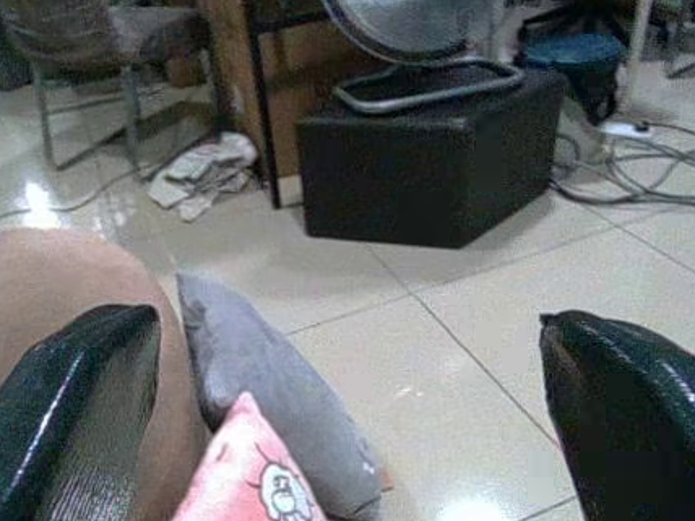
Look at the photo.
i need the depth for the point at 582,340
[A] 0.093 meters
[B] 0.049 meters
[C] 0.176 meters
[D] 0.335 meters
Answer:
[A] 0.093 meters
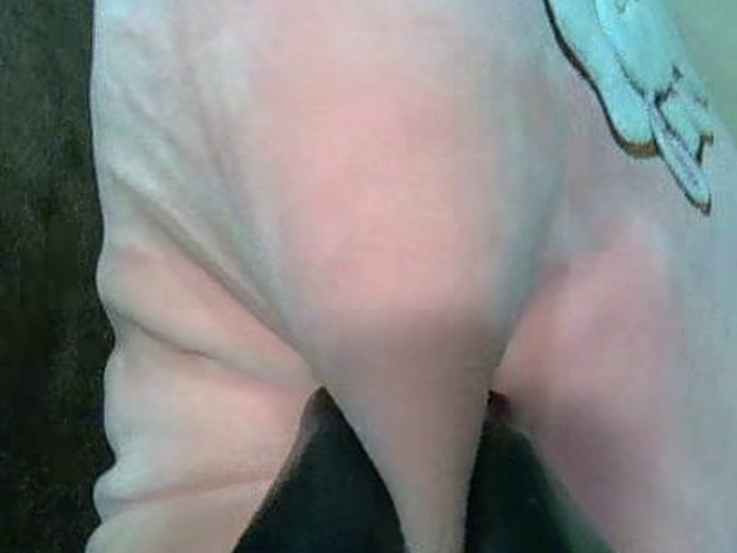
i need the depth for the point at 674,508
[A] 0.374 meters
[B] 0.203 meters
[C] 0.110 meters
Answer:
[C] 0.110 meters
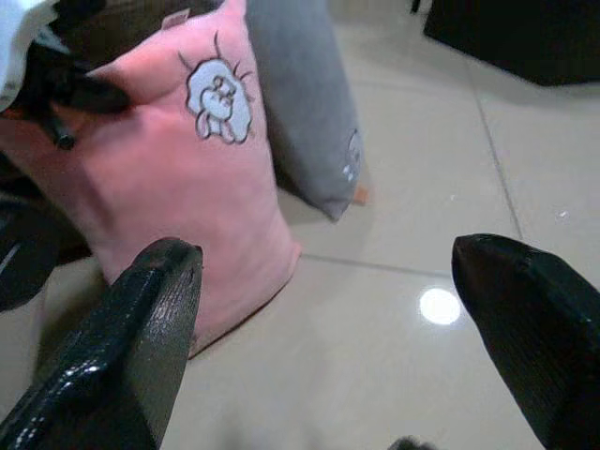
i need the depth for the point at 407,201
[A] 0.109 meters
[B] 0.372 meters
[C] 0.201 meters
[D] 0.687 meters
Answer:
[D] 0.687 meters
